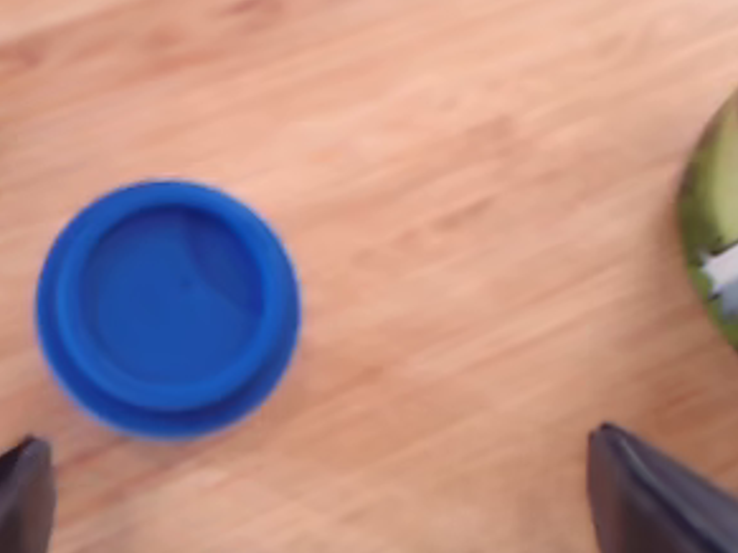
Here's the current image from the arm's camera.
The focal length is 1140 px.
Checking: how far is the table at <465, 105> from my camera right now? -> About 22.6 cm.
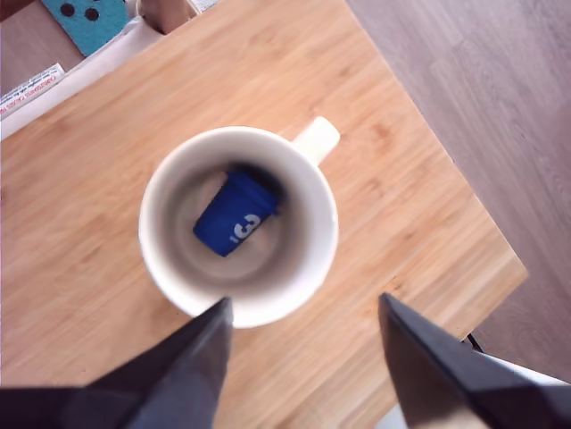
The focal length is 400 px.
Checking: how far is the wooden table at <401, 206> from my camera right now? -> About 28.4 cm.
